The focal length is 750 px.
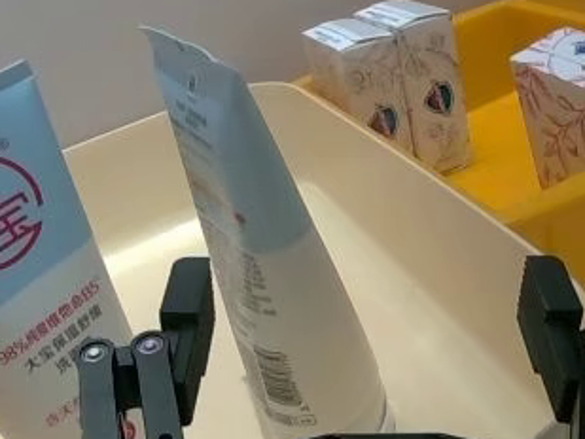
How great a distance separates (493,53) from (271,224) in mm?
343

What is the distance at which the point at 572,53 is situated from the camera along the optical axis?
31.0 centimetres

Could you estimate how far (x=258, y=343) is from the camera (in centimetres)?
25.8

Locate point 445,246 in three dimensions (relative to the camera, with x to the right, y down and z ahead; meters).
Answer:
(0.065, 0.011, 0.315)

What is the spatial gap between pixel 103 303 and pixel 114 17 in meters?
0.230

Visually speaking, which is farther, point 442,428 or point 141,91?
point 141,91

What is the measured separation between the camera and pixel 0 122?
0.252 m

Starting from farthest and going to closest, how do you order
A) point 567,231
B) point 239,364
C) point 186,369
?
point 239,364 > point 567,231 > point 186,369

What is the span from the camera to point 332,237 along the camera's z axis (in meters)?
0.436

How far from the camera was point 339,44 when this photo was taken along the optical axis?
1.357ft

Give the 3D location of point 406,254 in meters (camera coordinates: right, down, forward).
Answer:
(0.056, 0.017, 0.366)

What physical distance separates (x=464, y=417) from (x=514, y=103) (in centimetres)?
28.7

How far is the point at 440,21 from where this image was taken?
0.414m

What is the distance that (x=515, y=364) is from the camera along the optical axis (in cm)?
29.1

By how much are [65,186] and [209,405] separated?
0.446 feet

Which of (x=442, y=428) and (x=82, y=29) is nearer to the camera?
(x=442, y=428)

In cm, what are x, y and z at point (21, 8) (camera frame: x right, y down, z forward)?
(-15.6, -12.2, 43.1)

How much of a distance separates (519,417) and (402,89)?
205 millimetres

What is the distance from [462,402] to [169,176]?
0.256m

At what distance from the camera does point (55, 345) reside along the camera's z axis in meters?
0.263

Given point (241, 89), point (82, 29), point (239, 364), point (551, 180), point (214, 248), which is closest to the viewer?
point (241, 89)

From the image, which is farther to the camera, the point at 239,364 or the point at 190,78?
the point at 239,364

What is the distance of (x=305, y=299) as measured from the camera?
0.245 meters
